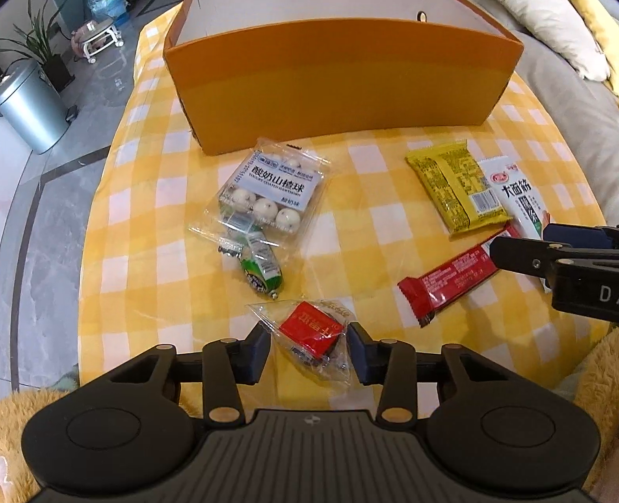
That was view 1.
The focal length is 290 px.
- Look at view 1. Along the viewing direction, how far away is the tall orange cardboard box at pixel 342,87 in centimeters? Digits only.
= 19.9
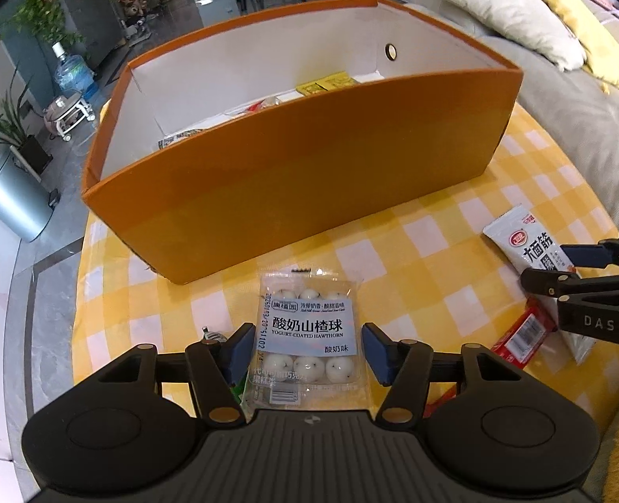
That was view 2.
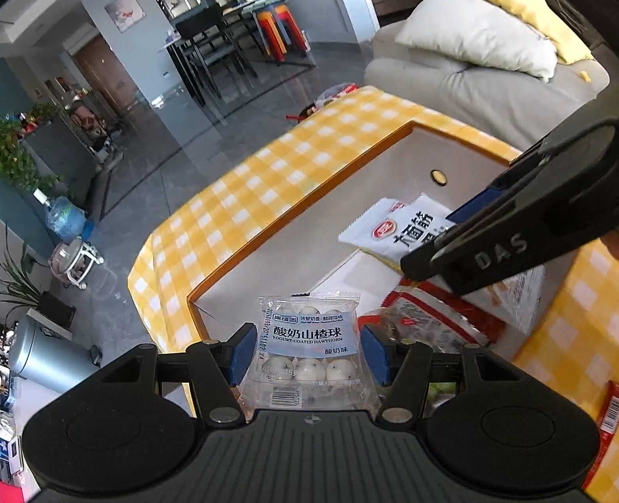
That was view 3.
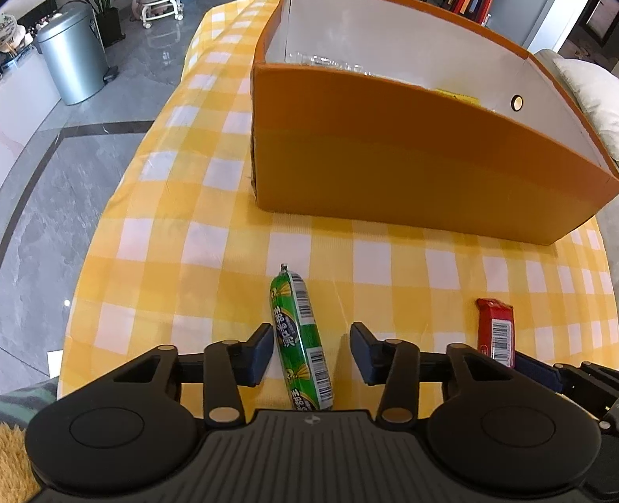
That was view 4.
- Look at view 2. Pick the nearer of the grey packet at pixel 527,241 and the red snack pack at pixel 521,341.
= red snack pack
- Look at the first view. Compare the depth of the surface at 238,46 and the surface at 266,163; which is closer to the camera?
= surface at 238,46
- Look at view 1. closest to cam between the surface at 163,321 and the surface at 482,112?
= surface at 163,321
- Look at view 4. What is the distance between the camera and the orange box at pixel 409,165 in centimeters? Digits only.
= 15.2
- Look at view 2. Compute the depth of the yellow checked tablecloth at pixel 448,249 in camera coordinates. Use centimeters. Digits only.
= 20.3
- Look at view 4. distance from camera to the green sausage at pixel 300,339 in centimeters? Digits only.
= 14.7
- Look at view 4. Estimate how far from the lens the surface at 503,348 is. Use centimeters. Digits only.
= 16.6
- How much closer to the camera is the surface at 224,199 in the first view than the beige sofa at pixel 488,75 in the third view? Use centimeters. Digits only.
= 31.1
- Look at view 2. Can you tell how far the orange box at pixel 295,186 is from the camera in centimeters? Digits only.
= 16.7
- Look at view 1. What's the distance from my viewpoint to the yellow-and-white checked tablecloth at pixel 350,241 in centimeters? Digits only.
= 21.0
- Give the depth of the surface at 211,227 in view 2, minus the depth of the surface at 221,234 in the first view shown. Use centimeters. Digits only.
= -3.6
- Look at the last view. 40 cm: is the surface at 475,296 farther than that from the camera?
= no
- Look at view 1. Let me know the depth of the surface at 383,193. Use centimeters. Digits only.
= 22.5
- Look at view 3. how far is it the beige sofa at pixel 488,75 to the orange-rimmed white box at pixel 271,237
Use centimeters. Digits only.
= 64.3
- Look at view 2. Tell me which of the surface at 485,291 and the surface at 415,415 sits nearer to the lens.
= surface at 415,415
